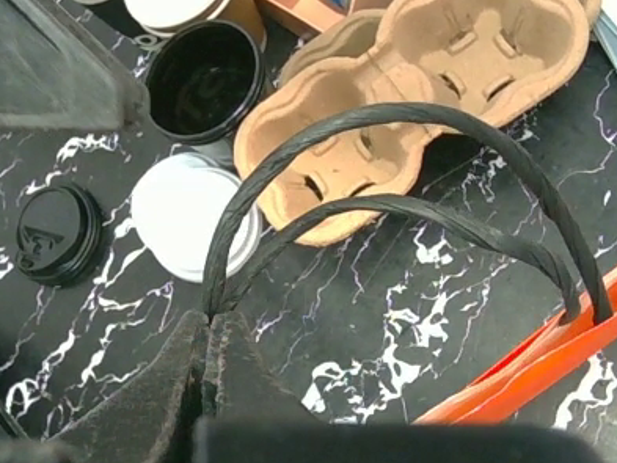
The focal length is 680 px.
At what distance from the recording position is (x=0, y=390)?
56.3 cm

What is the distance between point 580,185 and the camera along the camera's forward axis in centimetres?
46.4

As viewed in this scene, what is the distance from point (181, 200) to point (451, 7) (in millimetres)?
236

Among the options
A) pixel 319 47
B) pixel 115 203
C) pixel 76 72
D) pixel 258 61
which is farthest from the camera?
pixel 115 203

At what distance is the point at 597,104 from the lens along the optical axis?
18.75 inches

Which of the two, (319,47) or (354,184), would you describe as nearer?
(354,184)

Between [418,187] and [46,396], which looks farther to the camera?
[46,396]

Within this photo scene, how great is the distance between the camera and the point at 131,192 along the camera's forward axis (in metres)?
0.577

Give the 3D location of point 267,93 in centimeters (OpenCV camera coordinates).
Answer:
(-2.8, -9.2, 45.7)

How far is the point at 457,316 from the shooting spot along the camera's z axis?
0.464 m

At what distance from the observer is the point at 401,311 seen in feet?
1.564

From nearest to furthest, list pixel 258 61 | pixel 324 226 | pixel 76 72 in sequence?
pixel 76 72
pixel 324 226
pixel 258 61

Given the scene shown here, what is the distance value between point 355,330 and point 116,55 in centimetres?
34.6

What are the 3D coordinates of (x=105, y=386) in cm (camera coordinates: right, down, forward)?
(-16.3, 12.5, 53.3)

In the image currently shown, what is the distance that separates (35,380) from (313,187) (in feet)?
0.968

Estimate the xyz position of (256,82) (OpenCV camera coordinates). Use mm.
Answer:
(-35, -96, 442)

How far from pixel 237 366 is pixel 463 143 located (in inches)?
16.45

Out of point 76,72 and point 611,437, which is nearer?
point 76,72

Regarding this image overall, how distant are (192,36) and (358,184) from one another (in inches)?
6.25

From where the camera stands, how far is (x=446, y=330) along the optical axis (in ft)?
1.521

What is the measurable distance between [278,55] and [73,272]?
0.251 m

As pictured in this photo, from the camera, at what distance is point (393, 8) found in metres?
0.422

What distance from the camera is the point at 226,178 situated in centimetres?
52.0
